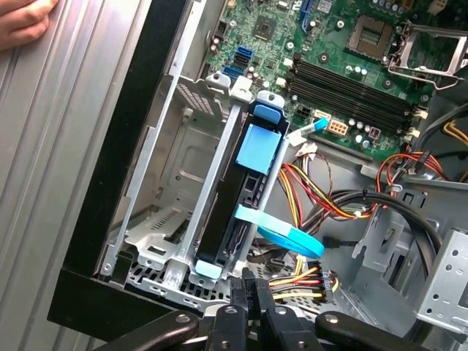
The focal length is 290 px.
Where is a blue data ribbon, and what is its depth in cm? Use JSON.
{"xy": [272, 228], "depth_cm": 17.4}
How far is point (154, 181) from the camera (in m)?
0.293
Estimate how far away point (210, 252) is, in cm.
18.8
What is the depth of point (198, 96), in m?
0.229
